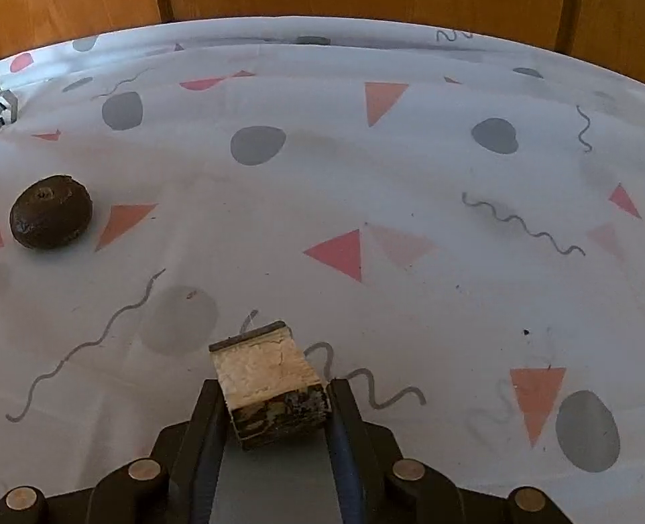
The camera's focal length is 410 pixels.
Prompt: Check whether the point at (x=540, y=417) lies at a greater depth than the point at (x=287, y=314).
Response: Nope.

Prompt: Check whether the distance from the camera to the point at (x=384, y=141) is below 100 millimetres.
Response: Nope.

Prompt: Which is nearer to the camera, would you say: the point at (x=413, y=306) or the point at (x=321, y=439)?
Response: The point at (x=321, y=439).

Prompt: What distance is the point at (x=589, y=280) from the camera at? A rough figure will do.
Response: Approximately 158 millimetres.

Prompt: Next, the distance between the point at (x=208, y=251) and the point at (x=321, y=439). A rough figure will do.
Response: Approximately 90 millimetres.

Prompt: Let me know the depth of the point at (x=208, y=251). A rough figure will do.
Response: Approximately 166 millimetres.

